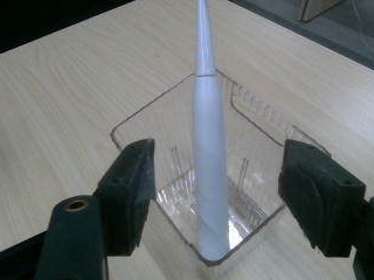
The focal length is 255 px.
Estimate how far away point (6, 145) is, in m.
0.295
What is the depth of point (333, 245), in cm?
7.1
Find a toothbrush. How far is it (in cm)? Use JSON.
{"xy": [210, 175], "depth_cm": 17.6}
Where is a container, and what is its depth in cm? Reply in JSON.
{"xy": [251, 146], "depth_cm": 19.4}
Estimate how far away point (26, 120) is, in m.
0.316
